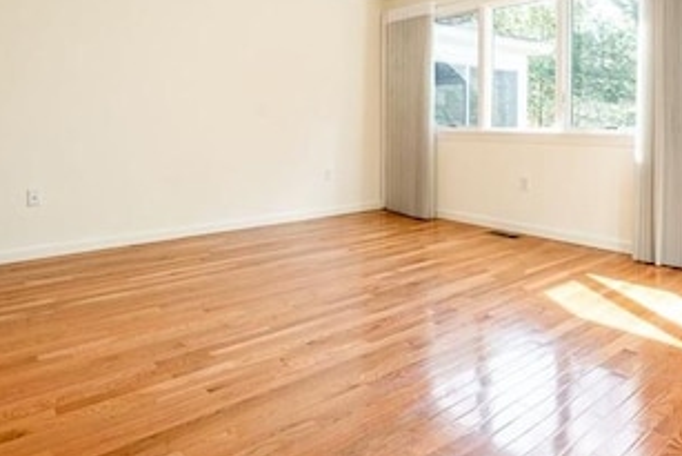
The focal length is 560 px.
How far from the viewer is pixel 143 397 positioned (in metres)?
2.18

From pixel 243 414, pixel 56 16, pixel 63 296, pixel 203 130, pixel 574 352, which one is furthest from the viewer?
pixel 203 130

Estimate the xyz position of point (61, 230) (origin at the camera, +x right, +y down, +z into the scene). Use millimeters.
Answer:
(-2095, -16, 4250)

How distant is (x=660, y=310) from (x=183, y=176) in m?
3.65

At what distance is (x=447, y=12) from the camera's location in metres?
5.30

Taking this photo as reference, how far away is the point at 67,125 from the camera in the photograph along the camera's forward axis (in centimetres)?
414

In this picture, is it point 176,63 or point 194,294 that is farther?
point 176,63

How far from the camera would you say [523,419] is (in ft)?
6.57

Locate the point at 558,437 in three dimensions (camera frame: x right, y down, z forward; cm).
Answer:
(70, 65, 190)

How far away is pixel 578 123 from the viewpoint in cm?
449

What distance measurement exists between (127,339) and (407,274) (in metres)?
1.76

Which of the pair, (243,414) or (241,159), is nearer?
(243,414)

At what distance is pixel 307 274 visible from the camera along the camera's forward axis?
3734mm

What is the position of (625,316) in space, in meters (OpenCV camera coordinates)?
(1.47, 0.43, 2.96)

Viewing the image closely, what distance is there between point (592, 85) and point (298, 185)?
284 centimetres

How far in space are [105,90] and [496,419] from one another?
370 cm

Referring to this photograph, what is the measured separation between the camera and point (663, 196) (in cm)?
388

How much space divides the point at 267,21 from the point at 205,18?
642 mm

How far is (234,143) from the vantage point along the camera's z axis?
5.06 metres

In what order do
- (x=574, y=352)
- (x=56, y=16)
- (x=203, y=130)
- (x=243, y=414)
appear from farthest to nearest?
1. (x=203, y=130)
2. (x=56, y=16)
3. (x=574, y=352)
4. (x=243, y=414)

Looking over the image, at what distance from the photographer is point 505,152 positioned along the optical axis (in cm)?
505

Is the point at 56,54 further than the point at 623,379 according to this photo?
Yes

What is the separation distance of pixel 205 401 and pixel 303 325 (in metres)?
0.80
